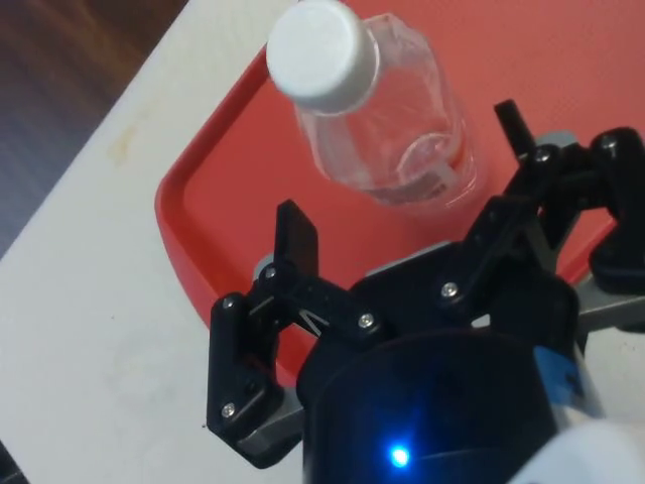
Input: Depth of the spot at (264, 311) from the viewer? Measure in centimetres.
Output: Close to 18.6cm.
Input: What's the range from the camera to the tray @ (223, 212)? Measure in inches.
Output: I'd say 18.1in.
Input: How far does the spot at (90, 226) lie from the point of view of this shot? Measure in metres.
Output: Its depth is about 0.508m.
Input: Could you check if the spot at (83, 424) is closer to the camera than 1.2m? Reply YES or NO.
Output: YES
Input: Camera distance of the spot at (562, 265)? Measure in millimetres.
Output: It's roughly 371mm from the lens.
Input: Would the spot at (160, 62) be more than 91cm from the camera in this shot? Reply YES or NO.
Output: NO
